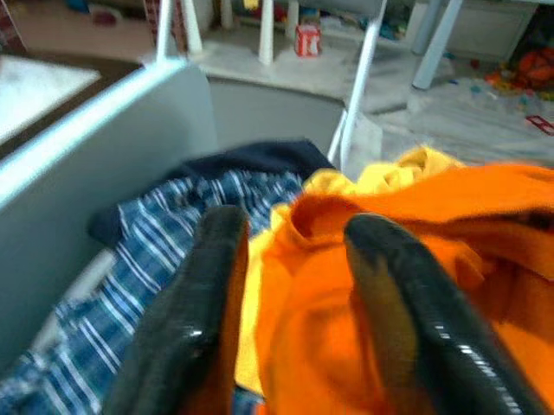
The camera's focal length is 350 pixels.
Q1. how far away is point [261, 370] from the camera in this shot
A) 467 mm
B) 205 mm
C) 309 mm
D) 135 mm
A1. D

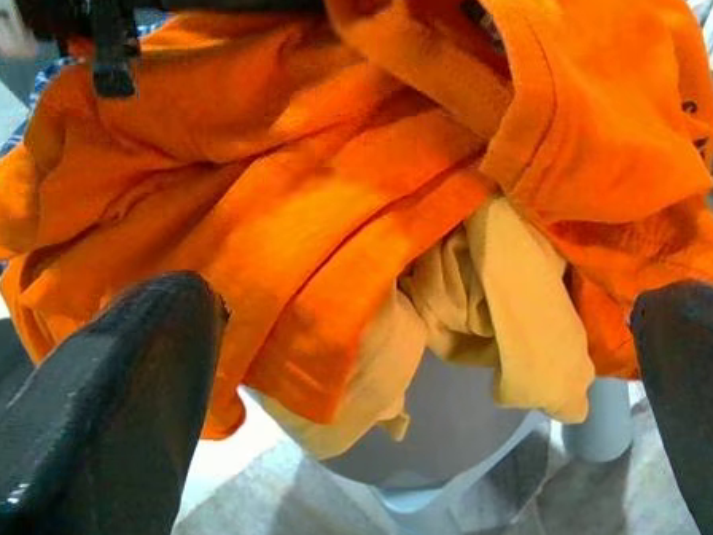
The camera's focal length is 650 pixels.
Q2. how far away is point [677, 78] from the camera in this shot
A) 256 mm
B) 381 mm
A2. A

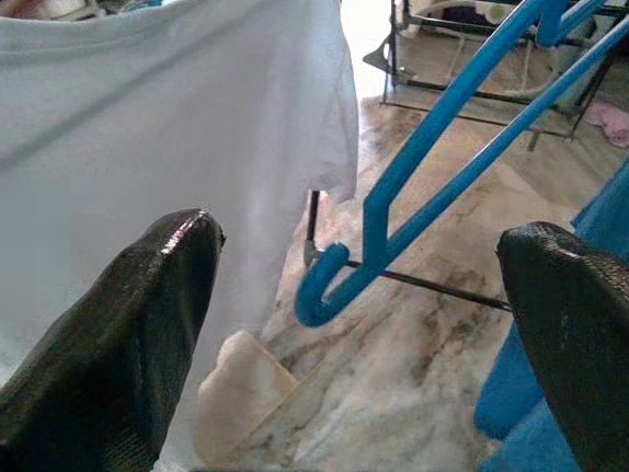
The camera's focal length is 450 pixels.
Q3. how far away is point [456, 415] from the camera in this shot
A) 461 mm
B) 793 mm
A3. B

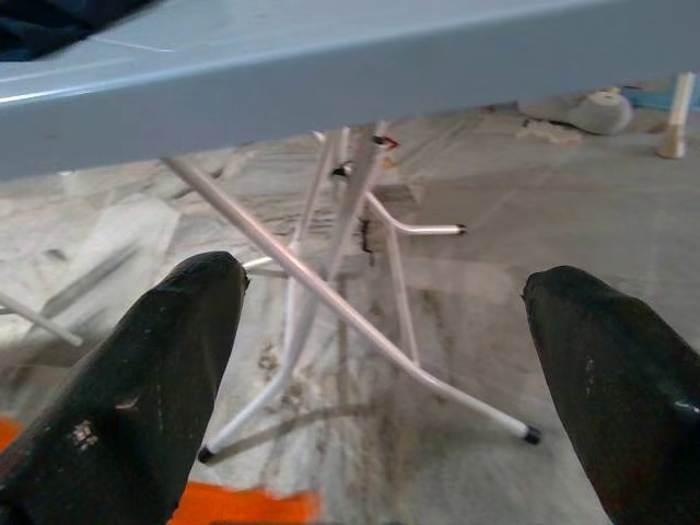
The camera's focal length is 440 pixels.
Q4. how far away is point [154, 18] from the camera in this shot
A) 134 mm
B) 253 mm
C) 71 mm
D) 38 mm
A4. B

